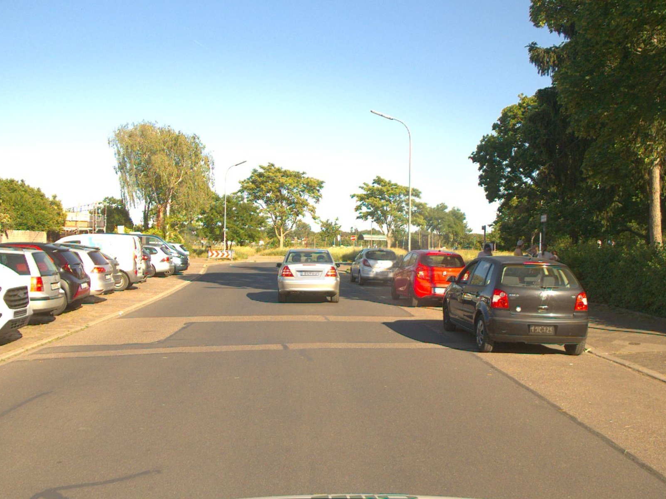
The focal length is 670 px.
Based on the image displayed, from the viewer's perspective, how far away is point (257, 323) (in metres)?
13.9

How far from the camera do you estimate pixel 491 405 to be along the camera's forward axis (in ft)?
22.4

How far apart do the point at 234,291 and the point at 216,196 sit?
49671 millimetres

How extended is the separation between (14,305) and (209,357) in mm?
3653

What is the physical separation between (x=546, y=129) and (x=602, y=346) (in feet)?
48.7

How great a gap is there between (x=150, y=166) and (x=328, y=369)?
62.7 m

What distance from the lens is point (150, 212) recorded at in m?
73.8

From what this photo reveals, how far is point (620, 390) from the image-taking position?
7834mm

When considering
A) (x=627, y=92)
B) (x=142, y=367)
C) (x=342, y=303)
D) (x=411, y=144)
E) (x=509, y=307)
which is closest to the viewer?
(x=142, y=367)

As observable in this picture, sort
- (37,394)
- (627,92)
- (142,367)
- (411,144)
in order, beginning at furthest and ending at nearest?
1. (411,144)
2. (627,92)
3. (142,367)
4. (37,394)

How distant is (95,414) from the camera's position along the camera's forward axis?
653cm

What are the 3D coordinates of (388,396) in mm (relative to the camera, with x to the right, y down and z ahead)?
(589, 1491, 7159)

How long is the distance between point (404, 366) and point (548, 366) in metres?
2.05

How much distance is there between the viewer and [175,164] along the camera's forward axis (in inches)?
2336

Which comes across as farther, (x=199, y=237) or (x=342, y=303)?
(x=199, y=237)

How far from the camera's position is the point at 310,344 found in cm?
1098

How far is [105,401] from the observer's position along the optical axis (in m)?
7.02

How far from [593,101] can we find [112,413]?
512 inches

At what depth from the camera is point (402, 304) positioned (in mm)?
18726

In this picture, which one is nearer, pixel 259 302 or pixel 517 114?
pixel 259 302

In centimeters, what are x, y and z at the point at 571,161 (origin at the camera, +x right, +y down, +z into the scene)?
(775, -272, 2184)

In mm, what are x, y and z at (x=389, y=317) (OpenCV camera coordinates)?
(1290, 1472, 15289)

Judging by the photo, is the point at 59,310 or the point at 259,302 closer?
the point at 59,310
